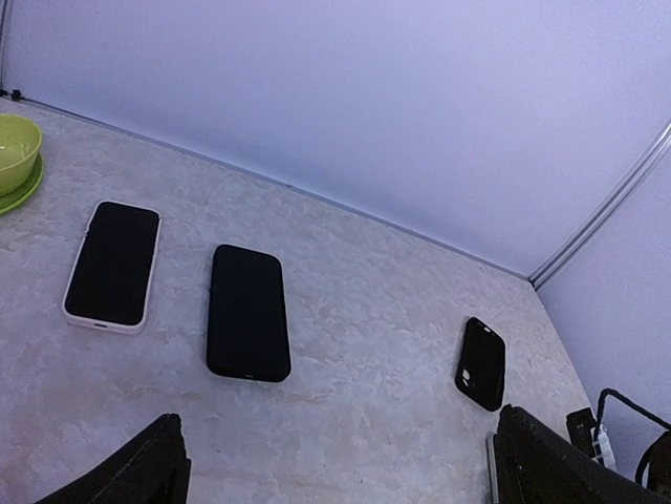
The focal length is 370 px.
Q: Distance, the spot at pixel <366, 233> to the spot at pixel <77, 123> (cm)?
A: 46.3 centimetres
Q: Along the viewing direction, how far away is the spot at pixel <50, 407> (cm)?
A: 19.4 centimetres
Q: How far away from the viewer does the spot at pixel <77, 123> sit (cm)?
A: 40.7 centimetres
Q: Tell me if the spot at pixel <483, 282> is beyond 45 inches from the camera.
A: no
